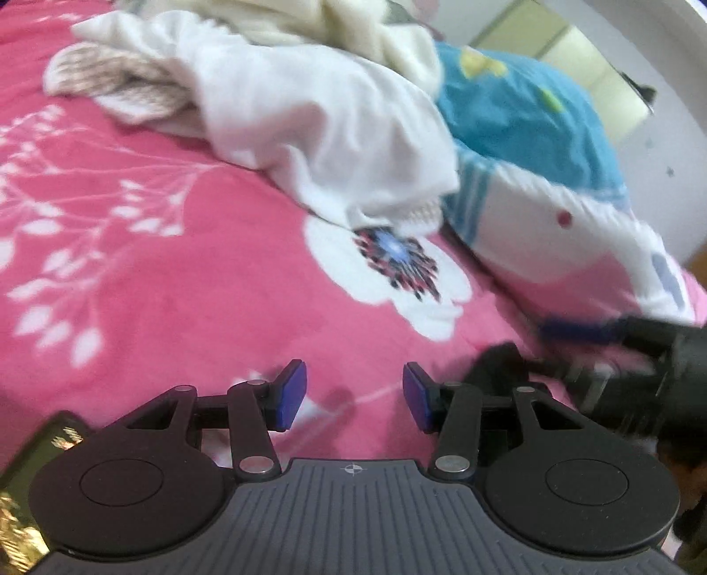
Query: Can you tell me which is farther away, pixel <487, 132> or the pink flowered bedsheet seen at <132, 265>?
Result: Pixel <487, 132>
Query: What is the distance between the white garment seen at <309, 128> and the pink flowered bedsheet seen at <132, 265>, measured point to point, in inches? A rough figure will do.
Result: Around 7 in
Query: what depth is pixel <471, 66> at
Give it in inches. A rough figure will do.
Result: Around 16 in
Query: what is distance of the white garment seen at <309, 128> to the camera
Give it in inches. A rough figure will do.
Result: Around 10 in
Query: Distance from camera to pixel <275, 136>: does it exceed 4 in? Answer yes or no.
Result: Yes
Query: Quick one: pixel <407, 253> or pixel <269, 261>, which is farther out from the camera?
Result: Pixel <407, 253>
